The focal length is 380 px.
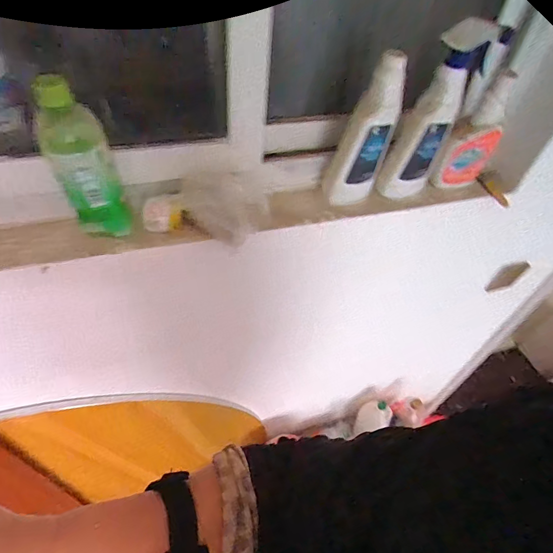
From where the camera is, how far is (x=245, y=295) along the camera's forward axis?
1.39 meters

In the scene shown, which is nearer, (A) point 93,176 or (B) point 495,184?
(A) point 93,176

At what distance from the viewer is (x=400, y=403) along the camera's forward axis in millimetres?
1298

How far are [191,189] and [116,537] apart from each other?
1.346 ft

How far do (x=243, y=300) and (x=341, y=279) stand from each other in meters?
0.37

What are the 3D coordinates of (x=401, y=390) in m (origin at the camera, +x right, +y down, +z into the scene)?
(0.424, 0.388, 1.281)

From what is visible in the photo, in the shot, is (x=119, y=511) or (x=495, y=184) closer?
(x=119, y=511)

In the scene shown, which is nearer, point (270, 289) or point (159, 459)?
point (159, 459)

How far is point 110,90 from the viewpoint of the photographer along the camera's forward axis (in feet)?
1.72

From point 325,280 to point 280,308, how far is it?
20.9cm

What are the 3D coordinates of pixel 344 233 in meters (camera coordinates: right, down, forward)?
(0.228, -0.144, 1.271)

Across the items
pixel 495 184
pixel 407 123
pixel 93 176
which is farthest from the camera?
pixel 495 184

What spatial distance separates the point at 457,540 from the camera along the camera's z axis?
277 millimetres

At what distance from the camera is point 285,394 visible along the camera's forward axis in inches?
55.32

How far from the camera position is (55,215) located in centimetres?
54.9

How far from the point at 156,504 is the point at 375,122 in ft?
1.69

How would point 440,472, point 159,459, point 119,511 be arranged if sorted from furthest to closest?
point 159,459 > point 440,472 > point 119,511

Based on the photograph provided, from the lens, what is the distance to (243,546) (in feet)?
0.94

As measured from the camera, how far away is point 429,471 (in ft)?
0.95

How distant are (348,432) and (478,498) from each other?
117.8 centimetres

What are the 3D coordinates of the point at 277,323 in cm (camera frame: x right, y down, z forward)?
(0.5, 17.6, 141.7)

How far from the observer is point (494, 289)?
905 millimetres

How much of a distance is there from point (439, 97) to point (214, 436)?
3.539ft
